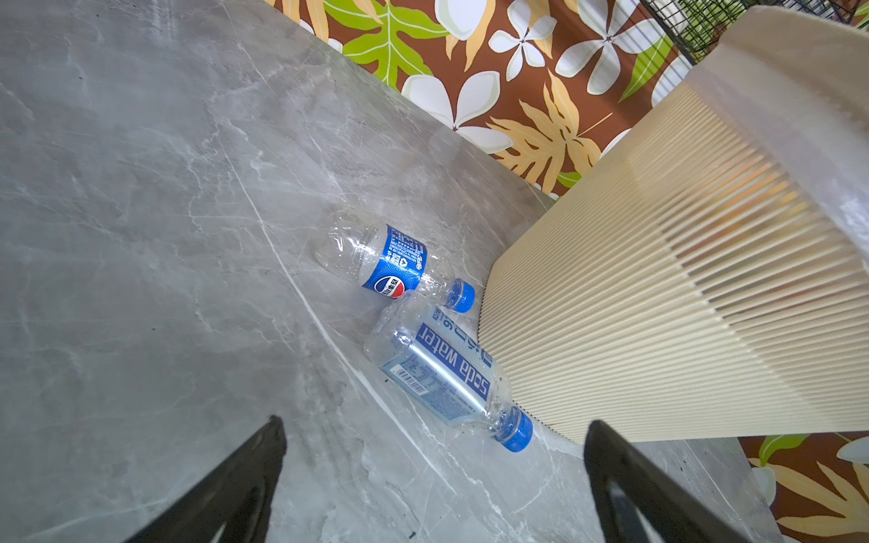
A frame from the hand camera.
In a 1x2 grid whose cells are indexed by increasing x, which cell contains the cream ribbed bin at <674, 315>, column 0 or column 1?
column 1
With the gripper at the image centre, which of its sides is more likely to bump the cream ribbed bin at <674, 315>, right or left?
right
